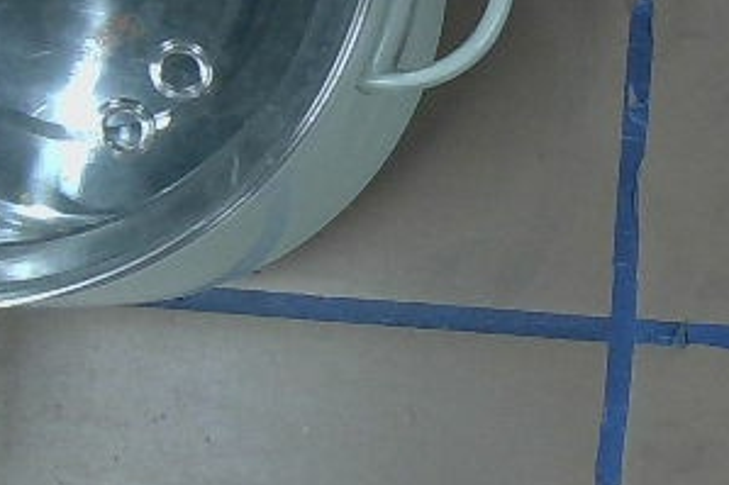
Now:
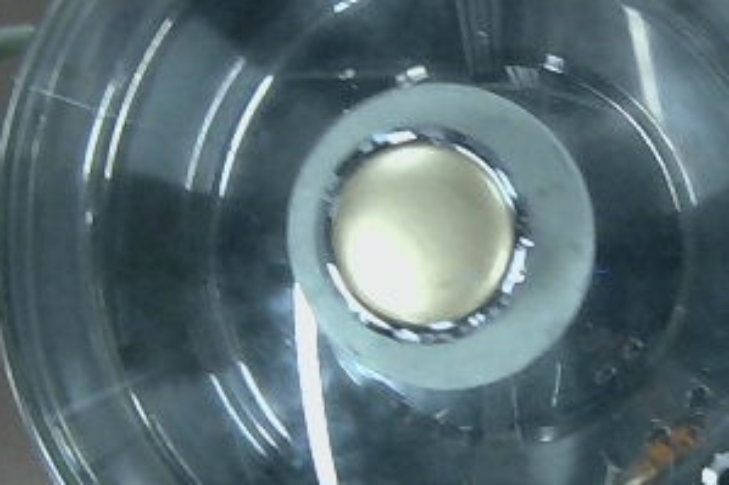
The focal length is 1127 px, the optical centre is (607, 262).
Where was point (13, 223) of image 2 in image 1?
out of view
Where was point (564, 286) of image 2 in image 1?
out of view
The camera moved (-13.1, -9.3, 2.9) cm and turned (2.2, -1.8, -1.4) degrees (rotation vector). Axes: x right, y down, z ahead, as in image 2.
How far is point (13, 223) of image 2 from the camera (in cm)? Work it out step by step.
Same point in image 1: out of view, so can't triangulate
Depth ≈ 29.7 cm
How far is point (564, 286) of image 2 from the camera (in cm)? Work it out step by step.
Same point in image 1: out of view, so can't triangulate
Depth ≈ 25.3 cm
